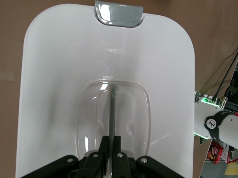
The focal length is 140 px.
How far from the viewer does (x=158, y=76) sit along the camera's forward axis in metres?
0.20

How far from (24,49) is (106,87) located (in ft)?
0.35

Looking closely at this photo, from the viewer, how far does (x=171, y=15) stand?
525 millimetres

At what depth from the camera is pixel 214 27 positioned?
2.011 ft

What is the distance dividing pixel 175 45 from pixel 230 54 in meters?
0.68

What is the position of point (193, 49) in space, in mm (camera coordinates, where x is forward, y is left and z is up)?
(197, -100, 56)

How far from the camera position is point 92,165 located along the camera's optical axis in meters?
0.10

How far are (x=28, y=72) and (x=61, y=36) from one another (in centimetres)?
5.8

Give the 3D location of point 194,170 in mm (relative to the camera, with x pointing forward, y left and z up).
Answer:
(721, -378, -404)

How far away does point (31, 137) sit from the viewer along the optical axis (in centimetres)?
17.1

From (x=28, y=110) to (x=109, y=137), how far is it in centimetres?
10.1

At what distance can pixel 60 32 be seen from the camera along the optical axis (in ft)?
0.57

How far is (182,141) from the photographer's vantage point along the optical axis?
20.4cm

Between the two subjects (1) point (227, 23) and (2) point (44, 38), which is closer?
(2) point (44, 38)

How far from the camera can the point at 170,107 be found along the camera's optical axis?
20.4 cm

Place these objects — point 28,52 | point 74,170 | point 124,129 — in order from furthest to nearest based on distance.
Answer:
1. point 124,129
2. point 28,52
3. point 74,170

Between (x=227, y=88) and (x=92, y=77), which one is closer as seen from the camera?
(x=92, y=77)
